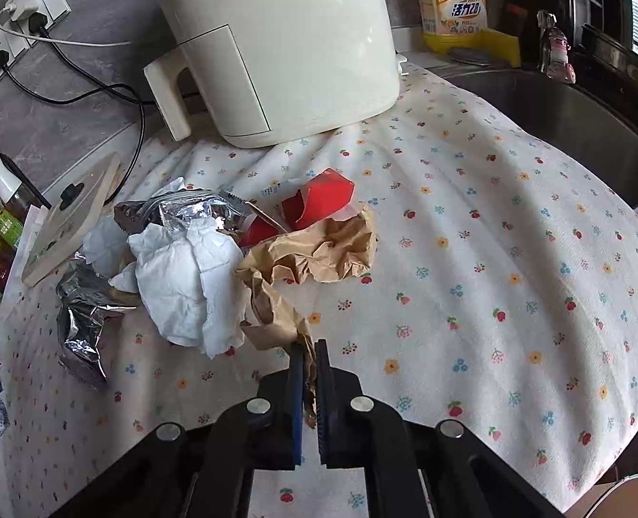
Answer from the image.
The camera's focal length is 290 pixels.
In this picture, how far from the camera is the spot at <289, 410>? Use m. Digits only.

0.075

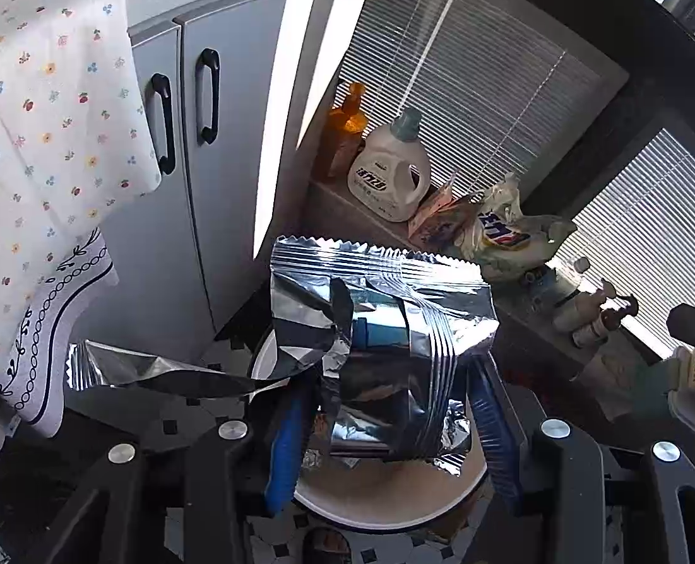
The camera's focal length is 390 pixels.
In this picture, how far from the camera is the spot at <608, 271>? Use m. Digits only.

0.722

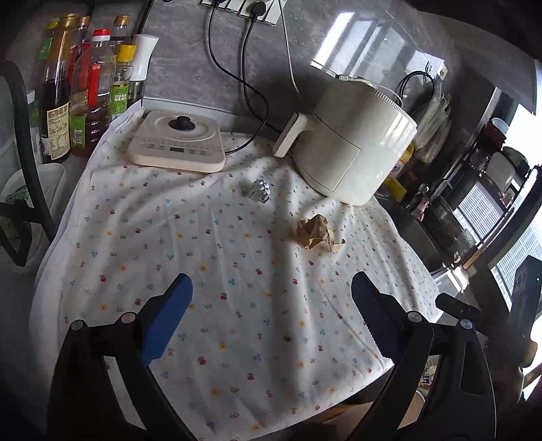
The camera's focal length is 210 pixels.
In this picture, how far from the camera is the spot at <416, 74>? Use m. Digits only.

0.465

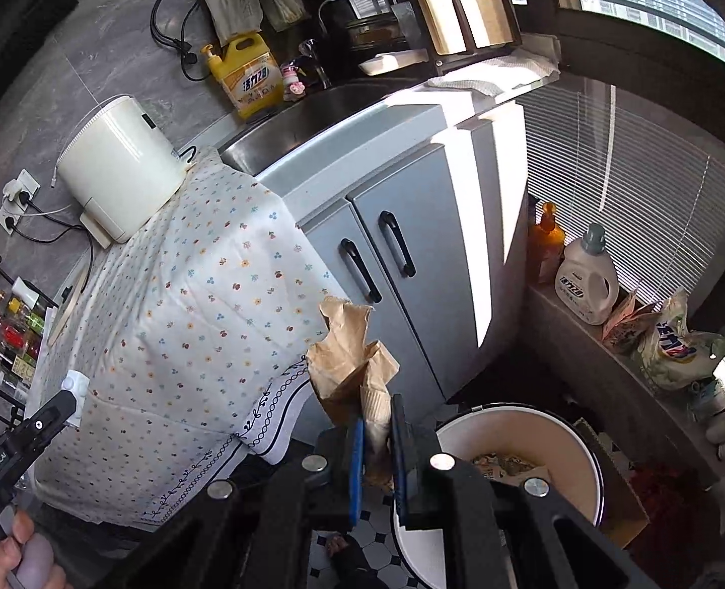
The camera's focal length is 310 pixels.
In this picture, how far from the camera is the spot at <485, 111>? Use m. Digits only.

0.342

